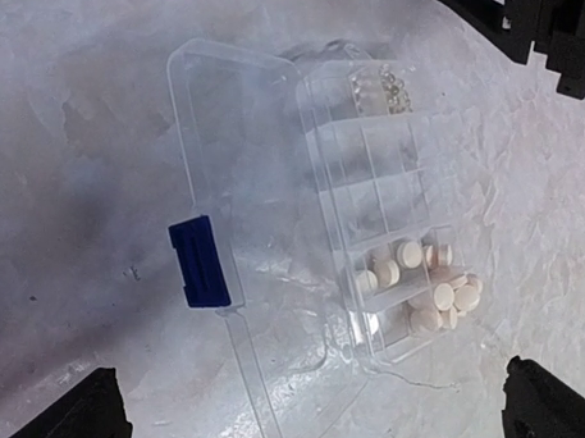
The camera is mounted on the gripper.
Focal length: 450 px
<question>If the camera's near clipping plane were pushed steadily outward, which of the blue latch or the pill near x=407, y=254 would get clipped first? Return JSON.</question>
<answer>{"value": "the blue latch"}</answer>
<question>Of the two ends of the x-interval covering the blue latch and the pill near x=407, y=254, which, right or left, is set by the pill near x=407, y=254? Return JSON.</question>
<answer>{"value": "right"}</answer>
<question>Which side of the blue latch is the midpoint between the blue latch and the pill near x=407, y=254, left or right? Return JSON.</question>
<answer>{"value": "right"}</answer>
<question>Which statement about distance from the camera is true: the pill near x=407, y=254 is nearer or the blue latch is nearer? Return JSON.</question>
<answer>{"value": "the blue latch is nearer"}</answer>
